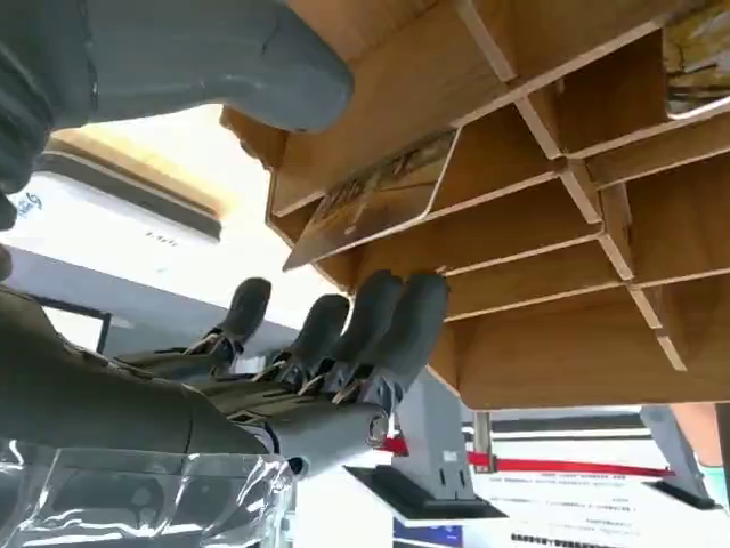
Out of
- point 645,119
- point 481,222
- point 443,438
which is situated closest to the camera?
point 645,119

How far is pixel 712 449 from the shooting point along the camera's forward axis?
0.66 meters

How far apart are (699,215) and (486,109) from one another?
2.98 inches

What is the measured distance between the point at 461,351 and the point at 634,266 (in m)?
0.10

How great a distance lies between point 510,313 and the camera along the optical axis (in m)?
0.24

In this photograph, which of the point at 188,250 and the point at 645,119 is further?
the point at 188,250

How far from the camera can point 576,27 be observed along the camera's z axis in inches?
4.54

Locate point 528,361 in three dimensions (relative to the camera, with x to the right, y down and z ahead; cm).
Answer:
(7.2, 3.9, 22.0)

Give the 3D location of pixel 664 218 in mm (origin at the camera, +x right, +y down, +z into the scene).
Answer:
(93, -17, 156)

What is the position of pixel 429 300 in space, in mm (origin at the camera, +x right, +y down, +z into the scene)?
(21, 9, 162)

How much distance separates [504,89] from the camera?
0.411 feet

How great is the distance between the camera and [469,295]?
19.3 centimetres

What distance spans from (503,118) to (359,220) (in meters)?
0.06

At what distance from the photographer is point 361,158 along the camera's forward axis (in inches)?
6.16

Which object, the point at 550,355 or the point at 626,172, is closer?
the point at 626,172

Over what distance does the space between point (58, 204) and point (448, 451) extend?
1.36 m

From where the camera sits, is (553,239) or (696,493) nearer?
(553,239)

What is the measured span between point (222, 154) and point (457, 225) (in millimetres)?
165

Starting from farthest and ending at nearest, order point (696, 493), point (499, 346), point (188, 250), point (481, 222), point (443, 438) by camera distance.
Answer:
point (696, 493)
point (443, 438)
point (188, 250)
point (499, 346)
point (481, 222)

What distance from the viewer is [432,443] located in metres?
1.43

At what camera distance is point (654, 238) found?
0.16 metres

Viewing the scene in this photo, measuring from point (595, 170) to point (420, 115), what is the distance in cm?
5.2

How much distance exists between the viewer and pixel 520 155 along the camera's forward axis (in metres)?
0.15
